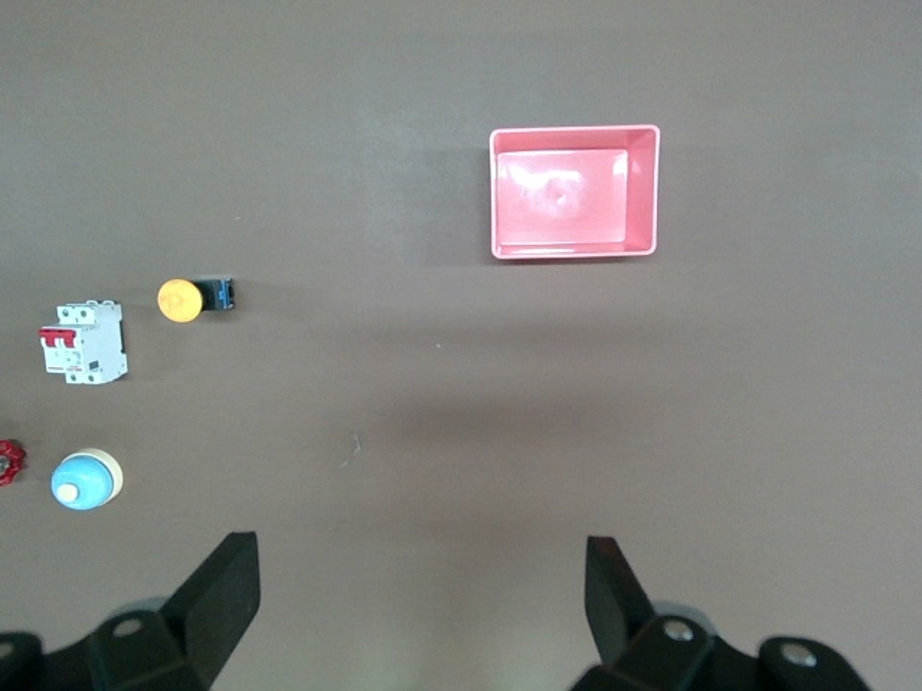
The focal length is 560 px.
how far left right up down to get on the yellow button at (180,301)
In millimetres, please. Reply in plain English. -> Approximately 240 millimeters left and 62 millimeters up.
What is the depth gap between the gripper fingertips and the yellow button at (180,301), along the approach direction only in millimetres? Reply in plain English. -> 345 millimeters from the fingertips.
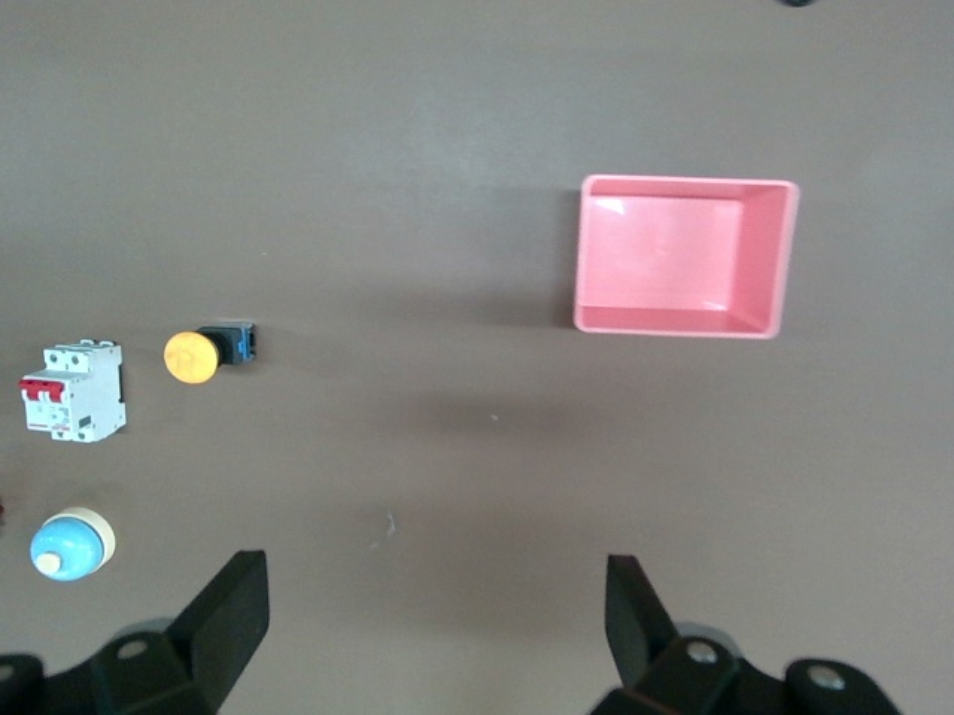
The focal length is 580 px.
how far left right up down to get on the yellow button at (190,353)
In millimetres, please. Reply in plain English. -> Approximately 201 millimeters left and 34 millimeters up.
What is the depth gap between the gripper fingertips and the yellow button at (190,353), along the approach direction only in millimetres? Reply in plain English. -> 266 millimeters from the fingertips.
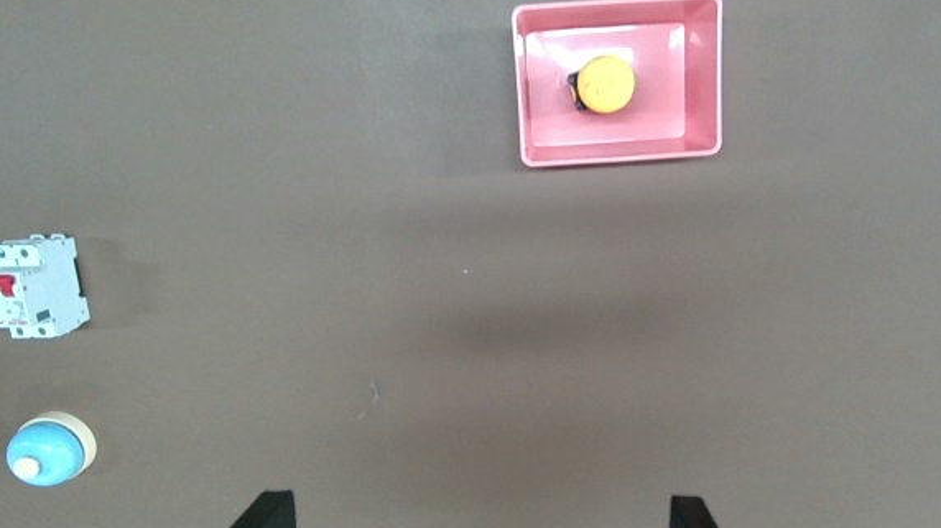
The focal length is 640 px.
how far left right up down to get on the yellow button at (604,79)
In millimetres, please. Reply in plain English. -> Approximately 63 millimeters right and 163 millimeters up.
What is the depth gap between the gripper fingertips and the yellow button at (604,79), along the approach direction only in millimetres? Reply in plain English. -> 286 millimeters from the fingertips.
